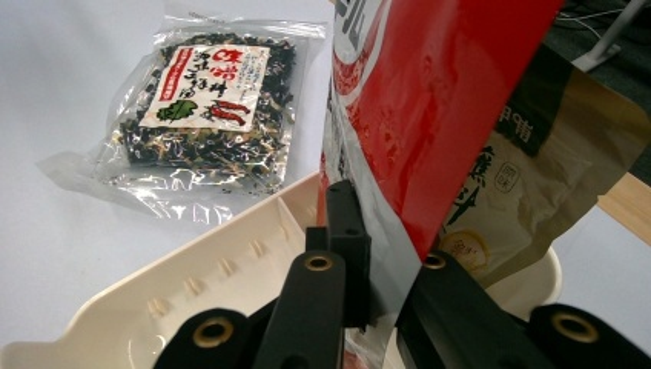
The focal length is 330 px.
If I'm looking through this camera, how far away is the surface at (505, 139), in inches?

Looking through the camera, the surface at (505, 139) is about 6 inches away.

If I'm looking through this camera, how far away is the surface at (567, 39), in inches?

Looking through the camera, the surface at (567, 39) is about 56 inches away.

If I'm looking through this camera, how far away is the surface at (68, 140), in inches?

Looking through the camera, the surface at (68, 140) is about 12 inches away.

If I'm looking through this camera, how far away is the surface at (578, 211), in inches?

Looking through the camera, the surface at (578, 211) is about 5 inches away.

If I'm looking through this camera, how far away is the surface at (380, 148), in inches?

Looking through the camera, the surface at (380, 148) is about 3 inches away.

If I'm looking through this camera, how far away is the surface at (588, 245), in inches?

Looking through the camera, the surface at (588, 245) is about 10 inches away.

